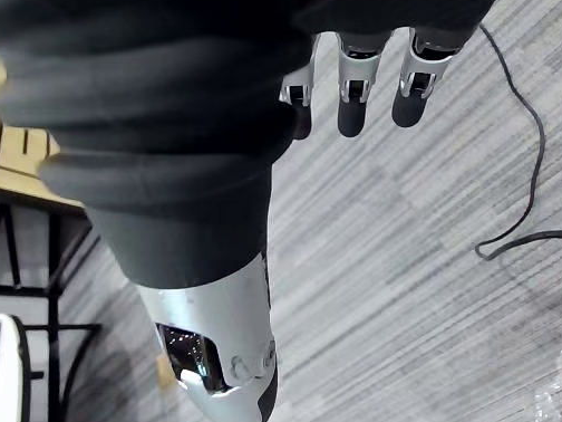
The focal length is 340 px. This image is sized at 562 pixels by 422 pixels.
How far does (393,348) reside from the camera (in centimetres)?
66.7

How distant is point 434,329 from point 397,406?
0.543ft

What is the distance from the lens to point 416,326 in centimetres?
64.7

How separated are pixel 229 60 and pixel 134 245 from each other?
0.144 feet

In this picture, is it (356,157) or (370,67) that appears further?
(356,157)

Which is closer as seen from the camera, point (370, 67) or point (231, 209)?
point (231, 209)

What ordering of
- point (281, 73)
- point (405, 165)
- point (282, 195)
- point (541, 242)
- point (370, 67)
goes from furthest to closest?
point (282, 195) → point (405, 165) → point (541, 242) → point (370, 67) → point (281, 73)

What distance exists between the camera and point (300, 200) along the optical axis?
94.3 centimetres

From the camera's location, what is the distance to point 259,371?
9.8 cm

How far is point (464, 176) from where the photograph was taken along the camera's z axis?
0.651m

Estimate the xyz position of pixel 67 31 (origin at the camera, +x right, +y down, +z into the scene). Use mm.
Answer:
(-28, -24, 47)

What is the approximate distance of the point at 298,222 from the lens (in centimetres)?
92.5

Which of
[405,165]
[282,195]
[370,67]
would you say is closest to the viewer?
[370,67]

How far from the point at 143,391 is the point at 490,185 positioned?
1274 mm

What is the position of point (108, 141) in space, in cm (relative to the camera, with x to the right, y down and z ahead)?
(-2.9, -1.2, 5.9)

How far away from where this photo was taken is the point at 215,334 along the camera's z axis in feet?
0.278

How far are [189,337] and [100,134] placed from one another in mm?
52

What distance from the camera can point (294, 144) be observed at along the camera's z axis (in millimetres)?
1019

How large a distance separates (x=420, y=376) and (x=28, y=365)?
3.539 ft

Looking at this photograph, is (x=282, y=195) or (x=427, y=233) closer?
(x=427, y=233)

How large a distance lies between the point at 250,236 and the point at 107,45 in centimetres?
4.6

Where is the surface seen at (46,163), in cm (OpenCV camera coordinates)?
(-4.6, -0.9, 6.8)

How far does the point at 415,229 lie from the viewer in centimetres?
69.3
